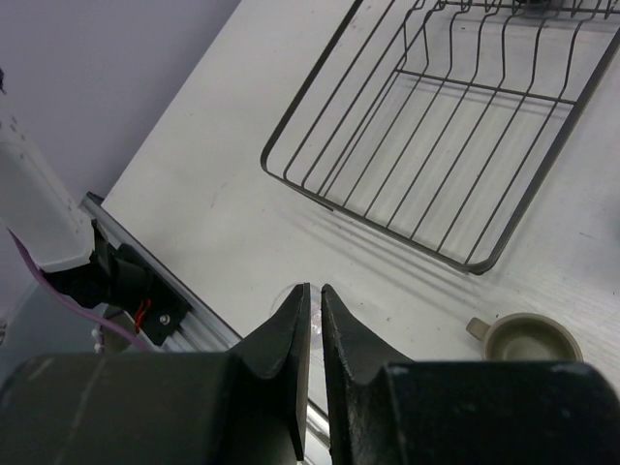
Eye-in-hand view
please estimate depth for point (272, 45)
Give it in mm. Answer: 640 millimetres
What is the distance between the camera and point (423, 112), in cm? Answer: 45.4 centimetres
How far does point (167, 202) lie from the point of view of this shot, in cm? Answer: 62.0 centimetres
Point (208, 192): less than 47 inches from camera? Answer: yes
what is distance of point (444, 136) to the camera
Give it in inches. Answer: 16.9 inches
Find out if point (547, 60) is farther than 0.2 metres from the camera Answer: yes
